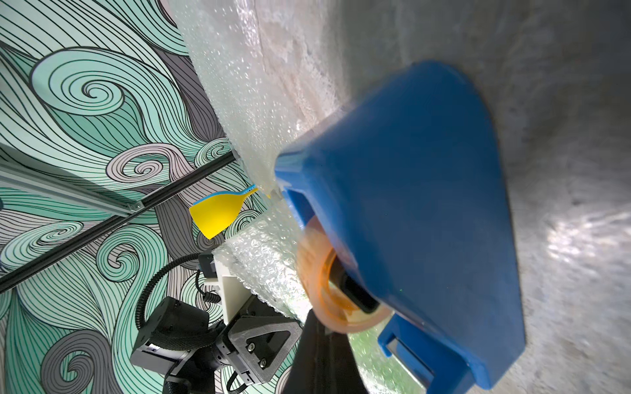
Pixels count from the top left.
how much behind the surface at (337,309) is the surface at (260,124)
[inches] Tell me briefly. Looks like 6.2 inches.
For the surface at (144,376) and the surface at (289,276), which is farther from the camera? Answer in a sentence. I think the surface at (144,376).
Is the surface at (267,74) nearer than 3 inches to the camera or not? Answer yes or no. No
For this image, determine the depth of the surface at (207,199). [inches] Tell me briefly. Close to 20.8 inches.
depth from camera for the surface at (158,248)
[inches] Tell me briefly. Around 30.7 inches.
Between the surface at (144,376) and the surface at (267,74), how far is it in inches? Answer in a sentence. The distance is about 37.9 inches.
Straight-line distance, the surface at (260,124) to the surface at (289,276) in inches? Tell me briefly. Roughly 5.8 inches.
